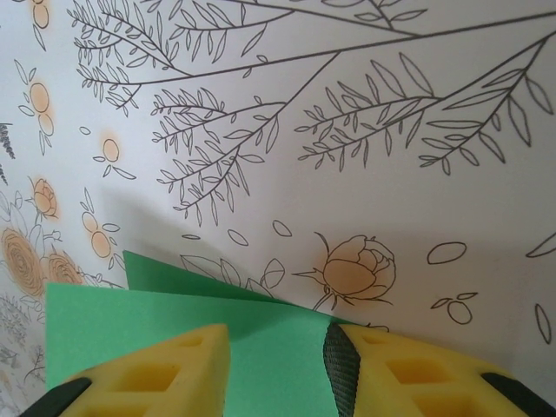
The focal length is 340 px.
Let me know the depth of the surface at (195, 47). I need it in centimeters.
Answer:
8.8 centimeters
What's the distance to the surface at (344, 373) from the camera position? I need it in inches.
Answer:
3.3 inches
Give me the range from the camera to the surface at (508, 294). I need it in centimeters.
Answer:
6.7 centimeters
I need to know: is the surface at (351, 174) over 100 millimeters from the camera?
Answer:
no
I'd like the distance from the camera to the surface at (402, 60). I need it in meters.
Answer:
0.065 meters
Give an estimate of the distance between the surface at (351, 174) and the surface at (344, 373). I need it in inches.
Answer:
1.9 inches
